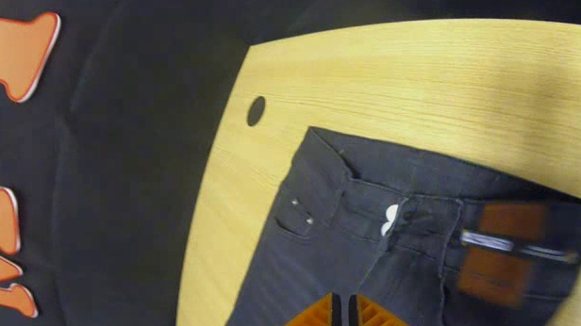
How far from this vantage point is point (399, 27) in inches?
11.08

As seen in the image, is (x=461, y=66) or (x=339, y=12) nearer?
(x=461, y=66)

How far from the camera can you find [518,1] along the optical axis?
1.456 ft

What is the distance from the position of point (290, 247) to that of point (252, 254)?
122mm

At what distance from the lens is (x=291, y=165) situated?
33.6 centimetres

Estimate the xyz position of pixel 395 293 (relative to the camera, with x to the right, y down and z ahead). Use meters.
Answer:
(0.074, 0.109, 0.192)

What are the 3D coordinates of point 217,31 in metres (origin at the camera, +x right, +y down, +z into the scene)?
(-0.138, -0.265, 0.483)

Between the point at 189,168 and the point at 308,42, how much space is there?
33.1cm

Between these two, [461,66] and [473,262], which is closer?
[473,262]

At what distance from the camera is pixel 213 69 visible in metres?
0.510

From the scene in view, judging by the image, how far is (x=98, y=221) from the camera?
463mm

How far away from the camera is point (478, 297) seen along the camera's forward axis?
0.142 m

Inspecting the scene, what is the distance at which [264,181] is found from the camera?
40.6 centimetres

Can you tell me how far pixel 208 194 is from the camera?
1.780 feet

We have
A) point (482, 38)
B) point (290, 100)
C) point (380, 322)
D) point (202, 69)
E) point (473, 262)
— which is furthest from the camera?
point (202, 69)

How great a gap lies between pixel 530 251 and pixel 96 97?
0.559 m

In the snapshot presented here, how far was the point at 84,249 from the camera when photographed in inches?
17.91

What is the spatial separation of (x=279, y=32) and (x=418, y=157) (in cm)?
45.0

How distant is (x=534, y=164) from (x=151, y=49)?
1.735 feet

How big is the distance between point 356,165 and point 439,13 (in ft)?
1.804

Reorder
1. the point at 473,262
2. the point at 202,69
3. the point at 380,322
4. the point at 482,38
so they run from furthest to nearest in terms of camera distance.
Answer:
1. the point at 202,69
2. the point at 482,38
3. the point at 473,262
4. the point at 380,322

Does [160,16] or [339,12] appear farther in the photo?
[339,12]

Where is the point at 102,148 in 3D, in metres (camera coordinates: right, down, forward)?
(-0.319, -0.030, 0.435)
